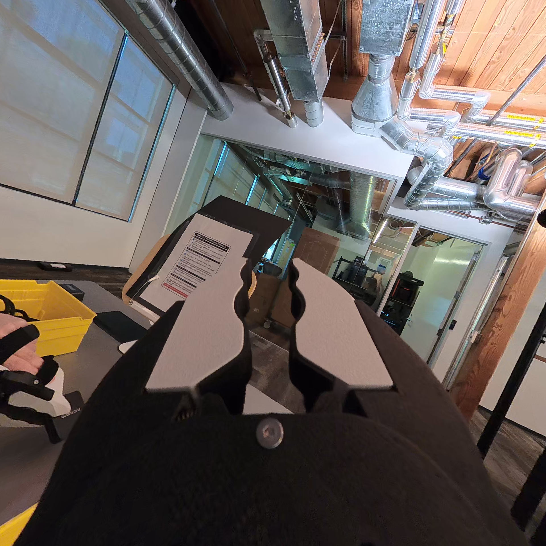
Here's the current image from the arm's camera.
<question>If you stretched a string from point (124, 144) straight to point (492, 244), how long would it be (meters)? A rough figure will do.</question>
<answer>~5.2m</answer>
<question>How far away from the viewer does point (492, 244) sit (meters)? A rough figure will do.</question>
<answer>It's roughly 3.3m from the lens.</answer>
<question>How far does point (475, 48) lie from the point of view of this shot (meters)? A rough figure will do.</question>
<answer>2.0m.</answer>
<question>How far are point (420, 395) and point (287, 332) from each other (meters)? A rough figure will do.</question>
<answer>About 3.8m apart.</answer>
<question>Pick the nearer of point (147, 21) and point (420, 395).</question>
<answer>Pretty sure it's point (420, 395).</answer>
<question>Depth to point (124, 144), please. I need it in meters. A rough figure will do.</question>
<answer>Roughly 3.0m from the viewpoint.</answer>
